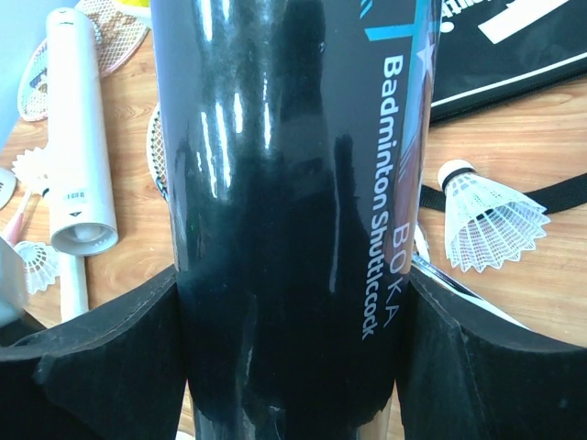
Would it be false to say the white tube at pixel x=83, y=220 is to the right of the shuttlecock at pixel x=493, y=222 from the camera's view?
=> Yes
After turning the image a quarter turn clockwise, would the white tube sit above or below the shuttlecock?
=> Above
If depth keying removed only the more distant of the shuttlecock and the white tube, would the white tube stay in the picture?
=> No
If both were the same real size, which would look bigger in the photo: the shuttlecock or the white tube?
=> The shuttlecock
